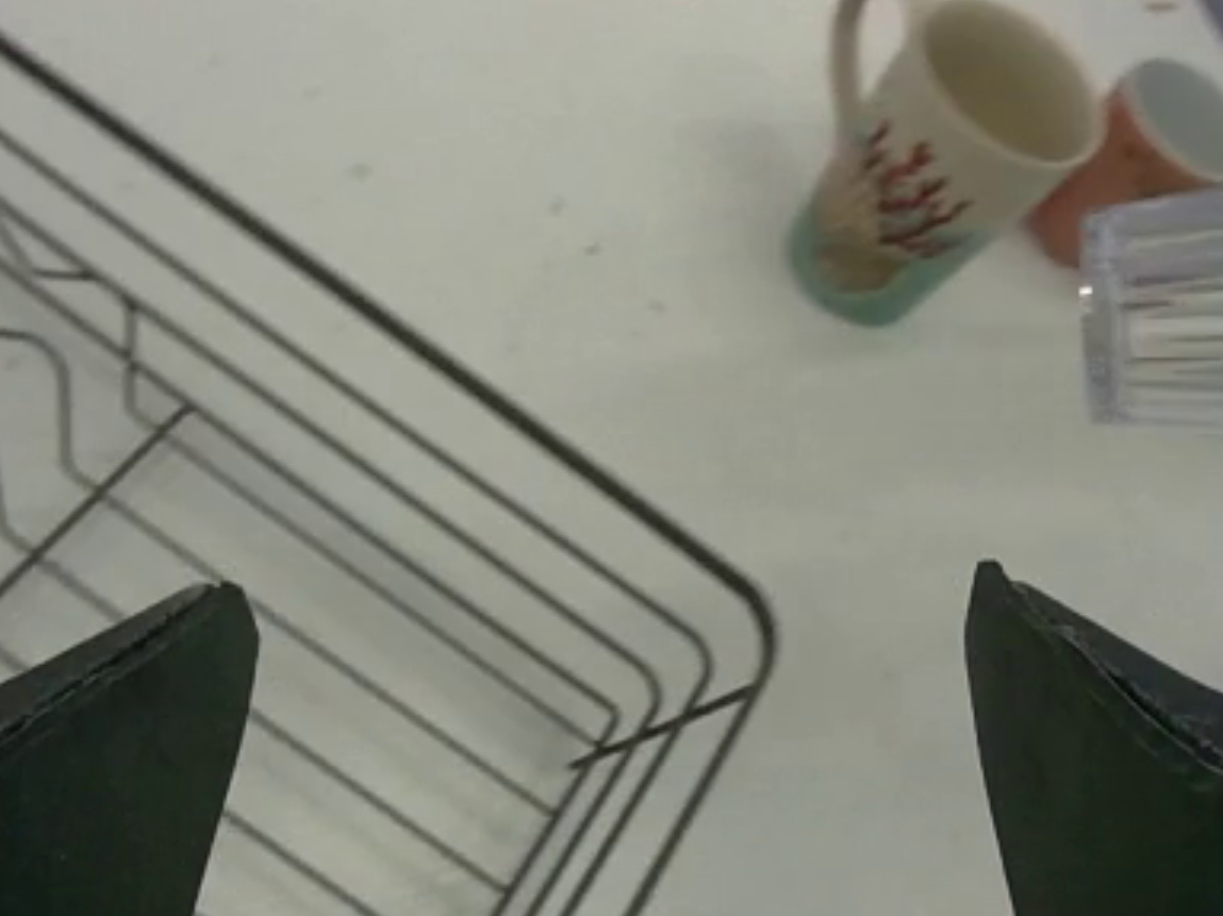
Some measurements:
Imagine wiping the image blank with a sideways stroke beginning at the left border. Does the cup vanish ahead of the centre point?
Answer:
no
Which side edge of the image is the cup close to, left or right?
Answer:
right
